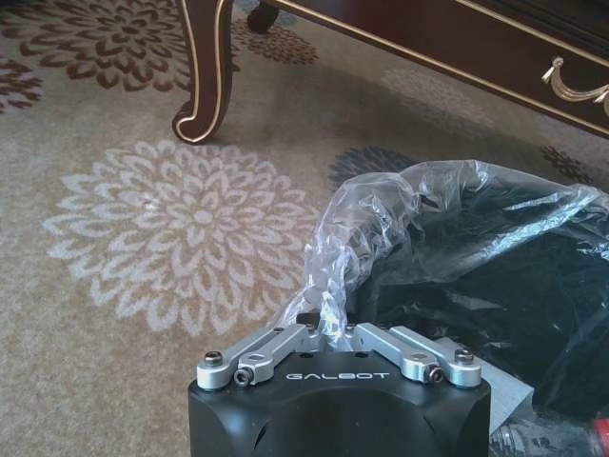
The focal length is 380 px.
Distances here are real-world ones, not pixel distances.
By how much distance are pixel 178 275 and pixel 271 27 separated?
1109 mm

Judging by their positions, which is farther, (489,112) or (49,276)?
(489,112)

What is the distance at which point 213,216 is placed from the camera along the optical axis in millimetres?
663

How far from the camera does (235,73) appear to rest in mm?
1023

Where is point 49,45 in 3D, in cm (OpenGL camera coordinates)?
(-57.7, 42.5, -83.5)

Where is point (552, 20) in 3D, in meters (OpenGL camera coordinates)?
(0.368, 0.319, -0.553)

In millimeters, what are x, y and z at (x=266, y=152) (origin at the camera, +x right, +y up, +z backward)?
(-86, 181, -833)

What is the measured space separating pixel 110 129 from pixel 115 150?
63mm

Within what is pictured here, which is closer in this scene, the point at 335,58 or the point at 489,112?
the point at 335,58

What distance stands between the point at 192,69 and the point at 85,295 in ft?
1.388

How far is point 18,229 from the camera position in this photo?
529 mm

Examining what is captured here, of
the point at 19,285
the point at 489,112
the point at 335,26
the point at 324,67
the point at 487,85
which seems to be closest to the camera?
the point at 19,285

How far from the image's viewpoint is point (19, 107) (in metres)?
0.684

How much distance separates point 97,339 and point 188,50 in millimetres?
486

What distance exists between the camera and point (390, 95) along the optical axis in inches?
49.97

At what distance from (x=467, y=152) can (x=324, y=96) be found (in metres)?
0.482

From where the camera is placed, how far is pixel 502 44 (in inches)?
22.99

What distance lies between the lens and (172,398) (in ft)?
1.488

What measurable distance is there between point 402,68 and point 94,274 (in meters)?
1.383

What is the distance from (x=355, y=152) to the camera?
0.954 m

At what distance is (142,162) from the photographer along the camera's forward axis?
694 millimetres

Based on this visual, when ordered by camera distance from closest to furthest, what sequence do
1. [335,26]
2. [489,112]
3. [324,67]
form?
[335,26] < [324,67] < [489,112]
